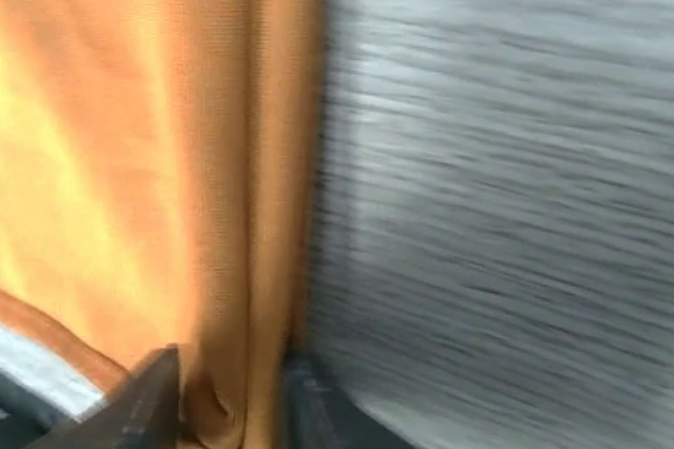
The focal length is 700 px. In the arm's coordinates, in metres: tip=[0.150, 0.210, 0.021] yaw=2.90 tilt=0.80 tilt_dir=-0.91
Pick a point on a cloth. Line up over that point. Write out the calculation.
Cloth: pixel (45, 73)
Spot straight below the gripper: (234, 368)
Error right in the picture ≈ -0.064 m
Error up in the picture ≈ 0.055 m
Picture right, in the arm's axes = (cos(yaw), sin(yaw)) = (cos(2.90), sin(2.90)) = (-0.971, 0.239)
Picture up, in the arm's axes = (-sin(yaw), cos(yaw)) = (-0.239, -0.971)
Move = error right × picture right + error up × picture up = -0.064 × (-0.971, 0.239) + 0.055 × (-0.239, -0.971) = (0.049, -0.069) m
Target = tip + move = (0.150, 0.210) + (0.049, -0.069) = (0.199, 0.141) m
Distance to move = √(0.049² + (-0.069)²) = 0.085 m
Lined up before moving (within 0.02 m)? 0.085 ≥ 0.02, so no
